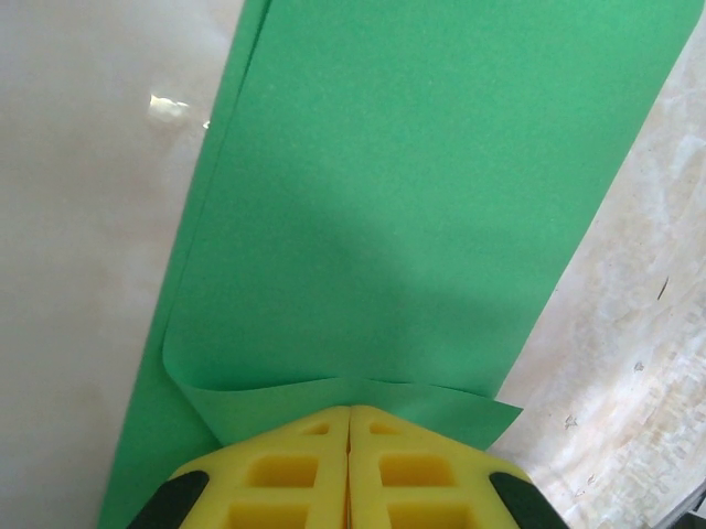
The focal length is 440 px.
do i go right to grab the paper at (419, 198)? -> yep
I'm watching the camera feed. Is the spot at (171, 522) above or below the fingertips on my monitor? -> Below.
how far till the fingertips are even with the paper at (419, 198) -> Approximately 0.8 centimeters.
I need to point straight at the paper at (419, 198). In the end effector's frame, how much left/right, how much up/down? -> 1.3 centimeters right / 4.8 centimeters up.
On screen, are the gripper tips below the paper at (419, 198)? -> Yep.
